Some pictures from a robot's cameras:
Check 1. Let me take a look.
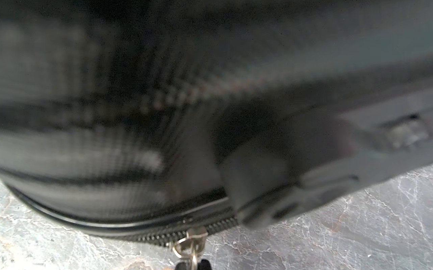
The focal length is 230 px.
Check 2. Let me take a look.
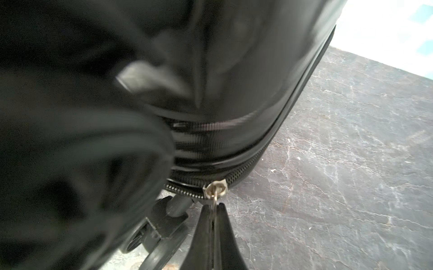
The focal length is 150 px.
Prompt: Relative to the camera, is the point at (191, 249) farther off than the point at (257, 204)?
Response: no

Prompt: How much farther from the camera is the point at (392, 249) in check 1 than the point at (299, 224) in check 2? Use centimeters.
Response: 3.1cm

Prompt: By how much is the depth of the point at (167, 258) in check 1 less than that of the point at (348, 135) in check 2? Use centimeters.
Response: 8.9cm

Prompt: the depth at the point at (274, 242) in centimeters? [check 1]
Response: 19.7cm

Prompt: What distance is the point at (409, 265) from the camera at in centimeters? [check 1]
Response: 21.4cm

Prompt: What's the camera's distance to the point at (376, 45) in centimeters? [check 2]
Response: 39.9cm

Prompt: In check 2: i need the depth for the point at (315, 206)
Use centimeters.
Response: 19.8cm

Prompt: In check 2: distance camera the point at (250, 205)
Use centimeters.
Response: 19.4cm

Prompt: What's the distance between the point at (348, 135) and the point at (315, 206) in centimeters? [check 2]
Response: 14.5cm

